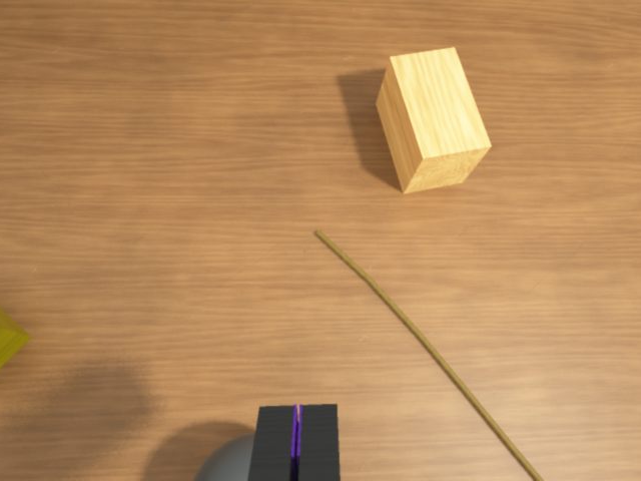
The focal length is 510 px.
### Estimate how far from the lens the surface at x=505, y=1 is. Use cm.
34.1 cm

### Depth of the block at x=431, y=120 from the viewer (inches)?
10.1 in

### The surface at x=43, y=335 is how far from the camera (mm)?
251 mm

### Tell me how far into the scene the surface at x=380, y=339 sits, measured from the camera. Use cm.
26.3 cm

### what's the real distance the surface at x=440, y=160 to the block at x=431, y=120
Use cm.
2.1 cm

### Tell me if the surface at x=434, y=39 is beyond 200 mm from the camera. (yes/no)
yes

